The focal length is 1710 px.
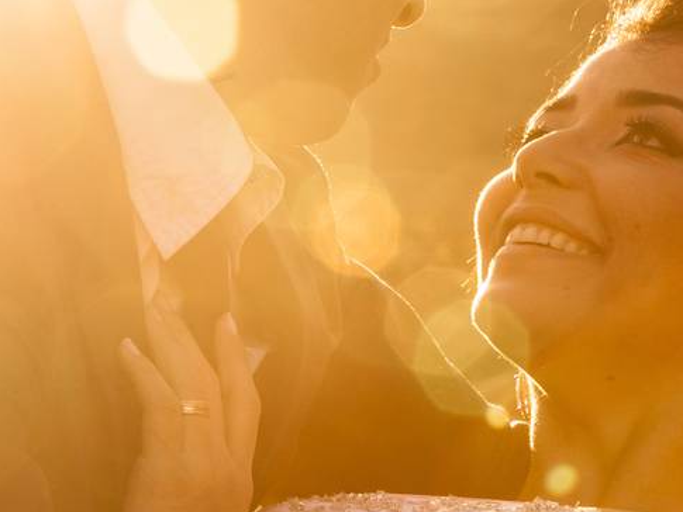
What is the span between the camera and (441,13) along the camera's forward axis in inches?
1448

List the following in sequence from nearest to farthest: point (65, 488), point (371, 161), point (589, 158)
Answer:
point (65, 488) → point (589, 158) → point (371, 161)

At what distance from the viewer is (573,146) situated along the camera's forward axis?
3.83 metres

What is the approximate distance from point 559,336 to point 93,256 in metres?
1.25

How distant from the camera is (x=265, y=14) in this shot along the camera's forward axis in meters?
3.28

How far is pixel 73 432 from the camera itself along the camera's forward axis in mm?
2729

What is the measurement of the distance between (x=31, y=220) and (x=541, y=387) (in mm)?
1564

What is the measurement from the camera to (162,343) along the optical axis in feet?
9.44

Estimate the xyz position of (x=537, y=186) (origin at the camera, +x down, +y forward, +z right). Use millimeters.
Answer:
(-156, 3812, 438)

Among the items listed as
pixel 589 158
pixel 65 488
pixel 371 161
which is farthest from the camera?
pixel 371 161

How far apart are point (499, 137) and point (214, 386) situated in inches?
1089

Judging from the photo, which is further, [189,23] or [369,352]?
[369,352]

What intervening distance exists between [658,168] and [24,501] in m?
1.81

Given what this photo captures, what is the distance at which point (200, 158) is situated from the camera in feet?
9.58

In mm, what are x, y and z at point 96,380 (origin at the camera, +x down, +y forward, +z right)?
(203, 2804, -399)

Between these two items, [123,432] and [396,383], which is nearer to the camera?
[123,432]

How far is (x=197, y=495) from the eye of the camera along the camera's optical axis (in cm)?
292

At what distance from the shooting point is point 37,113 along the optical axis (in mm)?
2783

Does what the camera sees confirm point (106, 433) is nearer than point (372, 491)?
Yes

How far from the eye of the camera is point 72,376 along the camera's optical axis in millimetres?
2743

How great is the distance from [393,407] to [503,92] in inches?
1123

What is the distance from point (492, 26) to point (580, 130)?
1290 inches

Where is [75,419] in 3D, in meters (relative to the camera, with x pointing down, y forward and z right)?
(0.26, 2.73, -0.42)
